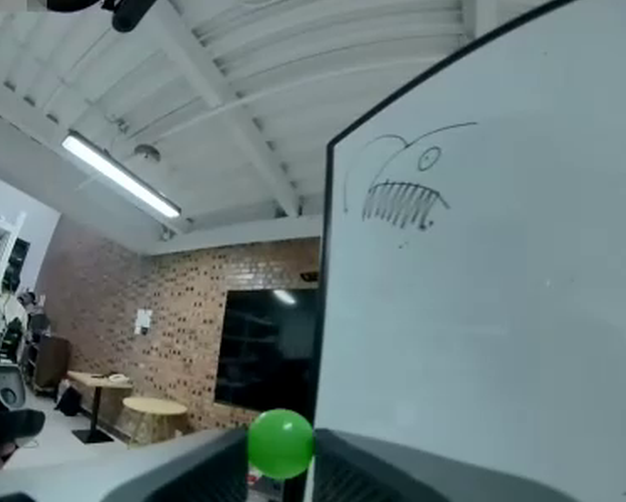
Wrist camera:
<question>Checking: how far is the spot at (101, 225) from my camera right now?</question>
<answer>The depth is 248.5 cm.</answer>
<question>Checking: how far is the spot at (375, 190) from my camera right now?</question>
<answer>The depth is 39.0 cm.</answer>
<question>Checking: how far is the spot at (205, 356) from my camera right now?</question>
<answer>The depth is 223.5 cm.</answer>
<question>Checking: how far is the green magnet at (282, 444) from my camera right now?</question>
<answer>The depth is 8.6 cm.</answer>
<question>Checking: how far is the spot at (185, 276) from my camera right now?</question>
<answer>The depth is 278.3 cm.</answer>
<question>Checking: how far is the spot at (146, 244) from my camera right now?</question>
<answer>The depth is 310.2 cm.</answer>
